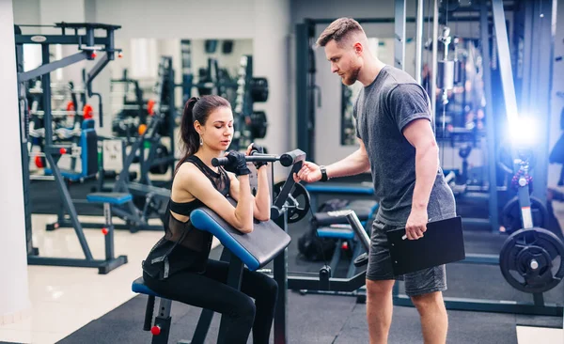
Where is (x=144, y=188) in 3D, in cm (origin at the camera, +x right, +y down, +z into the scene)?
(-124, 15, 599)

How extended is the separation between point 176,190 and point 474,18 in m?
6.08

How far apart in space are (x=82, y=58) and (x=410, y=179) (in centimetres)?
303

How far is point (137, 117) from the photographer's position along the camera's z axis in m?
8.93

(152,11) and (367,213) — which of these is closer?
(367,213)

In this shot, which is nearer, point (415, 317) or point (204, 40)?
point (415, 317)

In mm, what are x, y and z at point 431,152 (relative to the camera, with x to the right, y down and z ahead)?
(482, -62, 2145)

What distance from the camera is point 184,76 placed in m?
8.41

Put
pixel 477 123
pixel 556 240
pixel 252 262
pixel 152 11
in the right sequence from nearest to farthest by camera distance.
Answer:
1. pixel 252 262
2. pixel 556 240
3. pixel 477 123
4. pixel 152 11

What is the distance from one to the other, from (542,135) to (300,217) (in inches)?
125

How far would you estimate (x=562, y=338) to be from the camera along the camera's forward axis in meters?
3.27

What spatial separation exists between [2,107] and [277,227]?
5.54 ft

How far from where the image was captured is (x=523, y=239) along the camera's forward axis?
3.59m

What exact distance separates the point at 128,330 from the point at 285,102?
5.62 meters

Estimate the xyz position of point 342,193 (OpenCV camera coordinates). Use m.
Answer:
(0.45, 0.16, 4.93)

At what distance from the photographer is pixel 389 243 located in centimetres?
228

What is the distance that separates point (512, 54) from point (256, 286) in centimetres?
495

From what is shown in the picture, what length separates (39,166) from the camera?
5.71 metres

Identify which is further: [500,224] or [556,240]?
[500,224]

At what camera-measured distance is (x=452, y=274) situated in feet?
14.6

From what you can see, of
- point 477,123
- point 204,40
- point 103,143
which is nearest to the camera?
point 103,143

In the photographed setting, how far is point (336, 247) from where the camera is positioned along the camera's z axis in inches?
176

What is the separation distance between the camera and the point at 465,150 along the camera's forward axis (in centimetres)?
709
